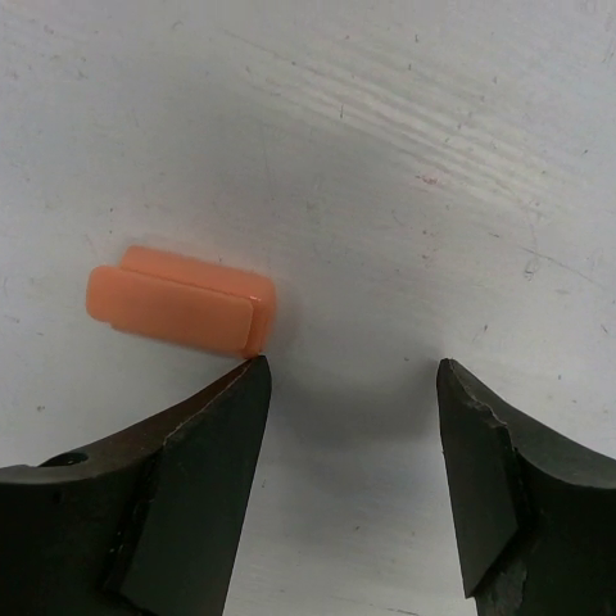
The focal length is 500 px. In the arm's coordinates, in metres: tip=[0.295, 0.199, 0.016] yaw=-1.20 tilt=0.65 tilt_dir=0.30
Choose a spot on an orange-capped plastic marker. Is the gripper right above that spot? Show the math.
Orange-capped plastic marker: at (163, 295)
Going straight down, the gripper lands at: (352, 368)
Offset right in the picture ≈ -0.049 m
Offset up in the picture ≈ 0.026 m
Picture right, in the arm's axes = (cos(yaw), sin(yaw)) = (cos(-1.20), sin(-1.20)) = (0.362, -0.932)
Picture up, in the arm's axes = (-sin(yaw), cos(yaw)) = (0.932, 0.362)
Move = offset right * picture right + offset up * picture up = -0.049 * (0.362, -0.932) + 0.026 * (0.932, 0.362) = (0.006, 0.055) m
New position = tip + move = (0.295, 0.199) + (0.006, 0.055) = (0.301, 0.254) m
Distance to move = sqrt(0.006^2 + 0.055^2) = 0.055 m
Lined up (within 0.02 m)? 0.055 >= 0.02, so no
